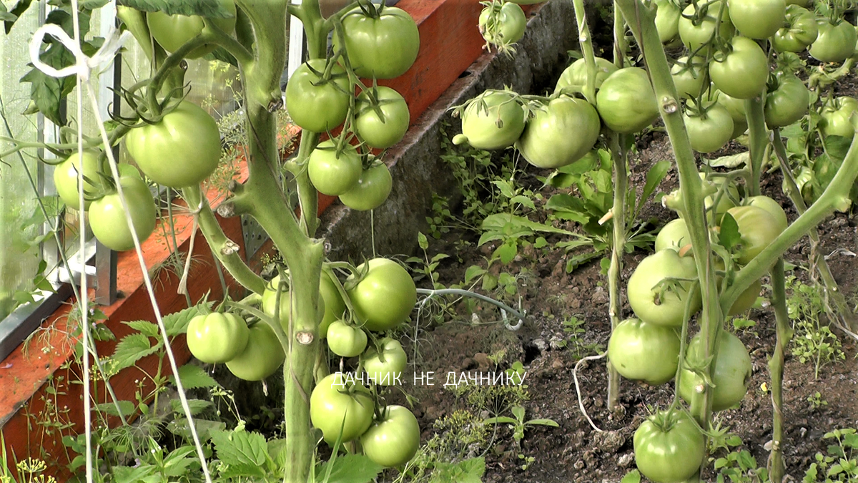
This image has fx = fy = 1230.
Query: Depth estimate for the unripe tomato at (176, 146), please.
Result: 0.89 meters
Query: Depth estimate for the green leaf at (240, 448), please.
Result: 1.16 meters
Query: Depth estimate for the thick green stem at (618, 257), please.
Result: 1.49 meters
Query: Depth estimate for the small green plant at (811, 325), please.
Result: 1.67 meters
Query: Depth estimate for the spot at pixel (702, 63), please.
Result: 1.13 meters
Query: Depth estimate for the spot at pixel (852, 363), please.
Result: 1.65 meters
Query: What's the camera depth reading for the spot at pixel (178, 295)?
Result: 1.61 meters
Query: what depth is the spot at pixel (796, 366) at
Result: 1.66 meters
